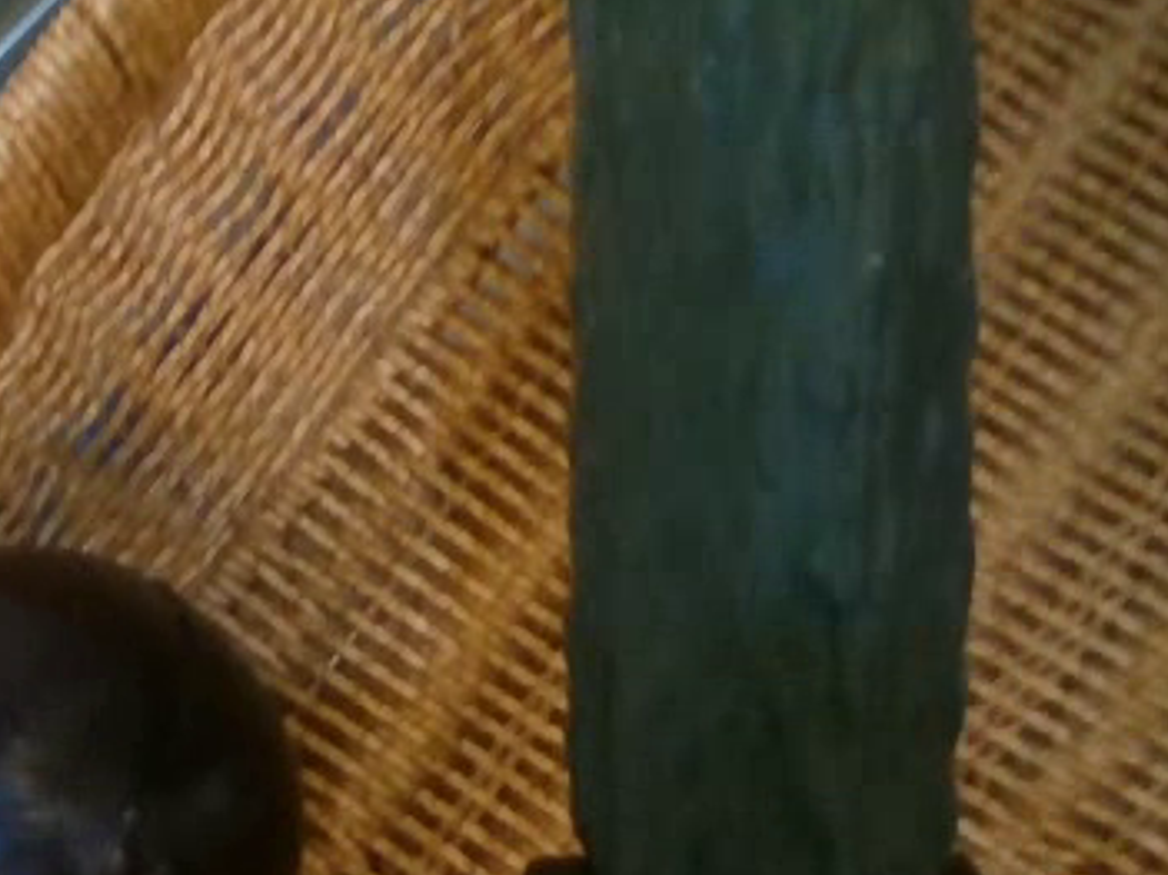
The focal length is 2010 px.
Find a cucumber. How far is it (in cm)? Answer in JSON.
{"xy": [773, 494], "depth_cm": 14.5}
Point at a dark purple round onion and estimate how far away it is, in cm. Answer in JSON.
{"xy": [24, 820], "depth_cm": 26.3}
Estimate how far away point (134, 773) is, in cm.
26.9
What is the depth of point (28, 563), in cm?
28.3
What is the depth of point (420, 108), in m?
0.340
